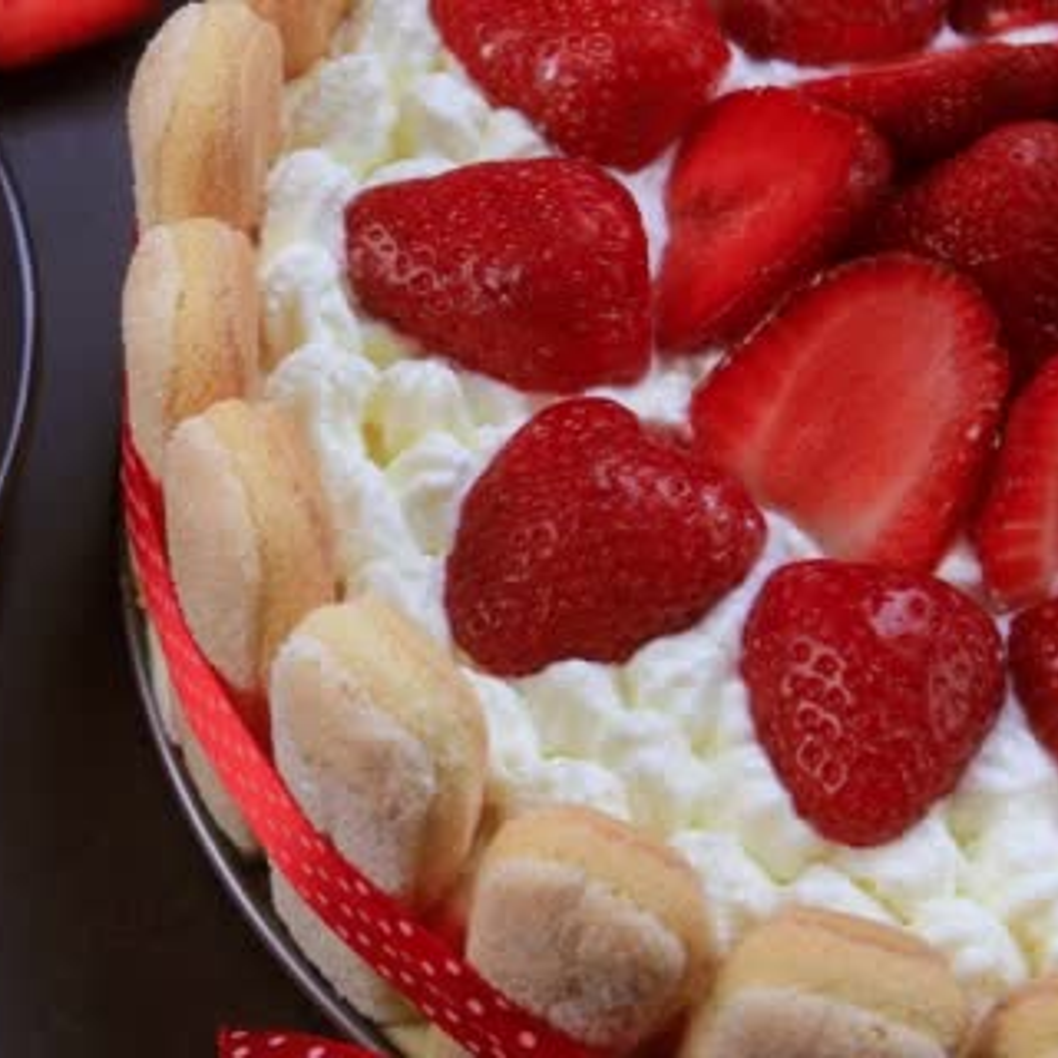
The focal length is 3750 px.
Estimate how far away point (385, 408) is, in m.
0.54
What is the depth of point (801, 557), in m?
0.53
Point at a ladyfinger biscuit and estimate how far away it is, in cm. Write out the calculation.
Position in the image: (381, 745)
Edges: (328, 606), (438, 900)
Apparent span = √((438 - 328)² + (900 - 606)²) = 314 px
Actual span ≈ 4.2 cm
Depth = focal length × actual span / apparent span = 3750 × 4.2 / 314 = 50.2 cm
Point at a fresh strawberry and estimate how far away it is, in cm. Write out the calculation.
Position in the image: (510, 269)
Edges: (345, 226), (649, 309)
Apparent span = √((649 - 345)² + (309 - 226)²) = 315 px
Actual span ≈ 4.6 cm
Depth = focal length × actual span / apparent span = 3750 × 4.6 / 315 = 54.8 cm
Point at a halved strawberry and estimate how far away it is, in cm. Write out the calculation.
Position in the image: (593, 543)
Edges: (447, 596), (745, 490)
Apparent span = √((745 - 447)² + (596 - 490)²) = 316 px
Actual span ≈ 4.4 cm
Depth = focal length × actual span / apparent span = 3750 × 4.4 / 316 = 52.2 cm
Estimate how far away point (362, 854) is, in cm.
51.3
